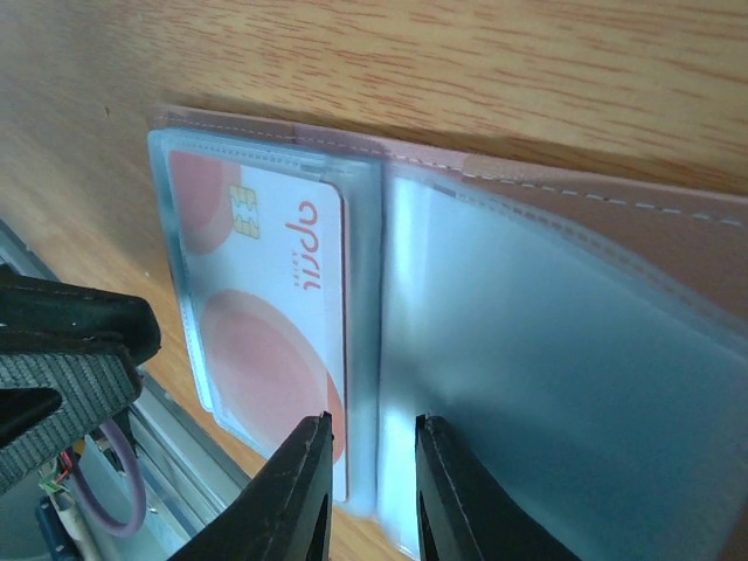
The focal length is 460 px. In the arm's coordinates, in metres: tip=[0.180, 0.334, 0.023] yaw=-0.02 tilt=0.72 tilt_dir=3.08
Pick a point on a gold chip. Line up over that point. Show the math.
Gold chip: at (246, 210)
Spot straight below the gripper: (399, 419)
Error right in the picture ~ -0.036 m
Error up in the picture ~ 0.042 m
Picture right, in the arm's axes = (cos(yaw), sin(yaw)) = (cos(-0.02), sin(-0.02)) = (1.000, -0.020)
Picture up, in the arm's axes = (-sin(yaw), cos(yaw)) = (0.020, 1.000)
Move = error right * picture right + error up * picture up = -0.036 * (1.000, -0.020) + 0.042 * (0.020, 1.000) = (-0.035, 0.043) m
New position = tip + move = (0.180, 0.334) + (-0.035, 0.043) = (0.145, 0.377) m
Length of the move = sqrt((-0.035)**2 + 0.043**2) = 0.055 m
Lined up to begin with (within 0.02 m)? 0.055 >= 0.02, so no
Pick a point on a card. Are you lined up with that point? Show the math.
Card: at (275, 339)
Spot straight below the gripper: (399, 419)
Error right in the picture ~ -0.031 m
Error up in the picture ~ 0.011 m
Picture right, in the arm's axes = (cos(yaw), sin(yaw)) = (cos(-0.02), sin(-0.02)) = (1.000, -0.020)
Picture up, in the arm's axes = (-sin(yaw), cos(yaw)) = (0.020, 1.000)
Move = error right * picture right + error up * picture up = -0.031 * (1.000, -0.020) + 0.011 * (0.020, 1.000) = (-0.031, 0.012) m
New position = tip + move = (0.180, 0.334) + (-0.031, 0.012) = (0.149, 0.346) m
Length of the move = sqrt((-0.031)**2 + 0.012**2) = 0.033 m
Lined up (within 0.02 m)? 0.033 >= 0.02, so no
